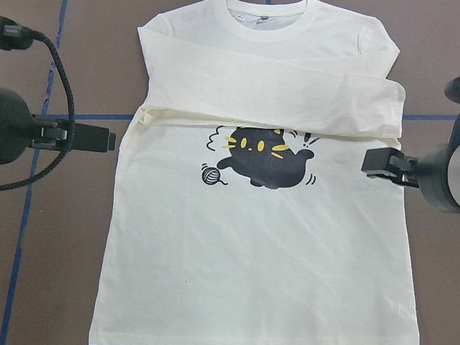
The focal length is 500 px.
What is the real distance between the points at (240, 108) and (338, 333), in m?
0.417
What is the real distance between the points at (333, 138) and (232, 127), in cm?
18.0
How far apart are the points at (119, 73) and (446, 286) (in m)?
0.686
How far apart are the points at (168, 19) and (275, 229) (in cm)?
46.5
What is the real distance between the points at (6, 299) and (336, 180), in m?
0.561
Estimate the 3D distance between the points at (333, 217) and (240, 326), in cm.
23.0
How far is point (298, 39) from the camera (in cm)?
95.5
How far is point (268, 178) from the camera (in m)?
0.853
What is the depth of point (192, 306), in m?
0.777
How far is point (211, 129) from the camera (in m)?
0.885
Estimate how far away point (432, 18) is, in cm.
98.0
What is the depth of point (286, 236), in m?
0.821
